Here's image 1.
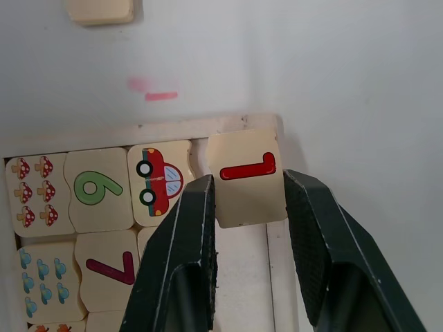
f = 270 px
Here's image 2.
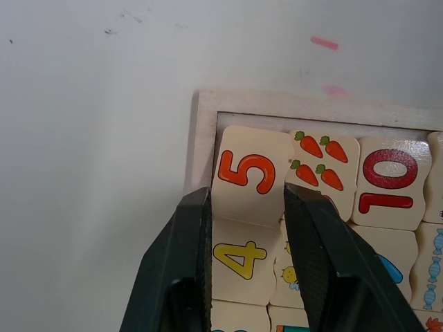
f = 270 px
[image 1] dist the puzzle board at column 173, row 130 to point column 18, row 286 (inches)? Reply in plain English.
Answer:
Around 3.9 in.
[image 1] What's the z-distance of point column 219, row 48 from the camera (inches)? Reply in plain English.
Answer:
It's roughly 4.5 in from the lens.
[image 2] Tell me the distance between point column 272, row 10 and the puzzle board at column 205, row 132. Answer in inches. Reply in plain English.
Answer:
Estimated: 2.2 in.
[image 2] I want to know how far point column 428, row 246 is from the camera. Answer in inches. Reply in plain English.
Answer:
It's about 4.2 in away.
